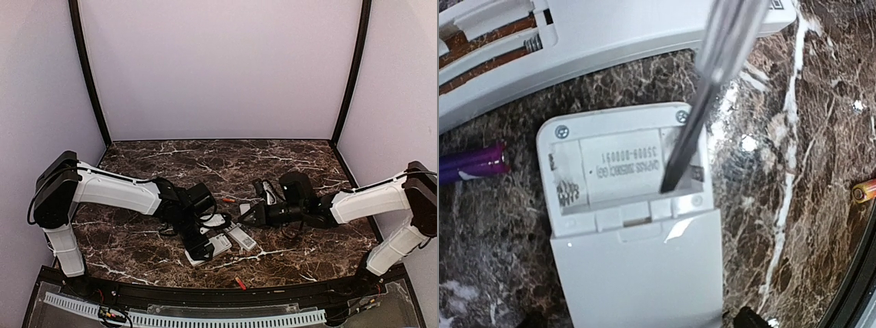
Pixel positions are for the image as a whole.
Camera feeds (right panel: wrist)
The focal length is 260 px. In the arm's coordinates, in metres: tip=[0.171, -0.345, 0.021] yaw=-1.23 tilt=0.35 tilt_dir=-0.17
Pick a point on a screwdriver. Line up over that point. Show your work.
Screwdriver: at (696, 115)
Spot straight below the gripper: (641, 326)
Offset right in the picture ≈ 0.019 m
Offset up in the picture ≈ 0.077 m
Picture right, in the arm's axes = (cos(yaw), sin(yaw)) = (cos(-1.23), sin(-1.23)) = (0.334, -0.942)
Picture up, in the arm's axes = (-sin(yaw), cos(yaw)) = (0.942, 0.334)
Move = offset right * picture right + offset up * picture up = 0.019 * (0.334, -0.942) + 0.077 * (0.942, 0.334) = (0.079, 0.008) m
New position = tip + move = (0.171, -0.345) + (0.079, 0.008) = (0.250, -0.337) m
Distance to move = sqrt(0.079^2 + 0.008^2) = 0.079 m
Already lined up (within 0.02 m)? 0.079 >= 0.02, so no
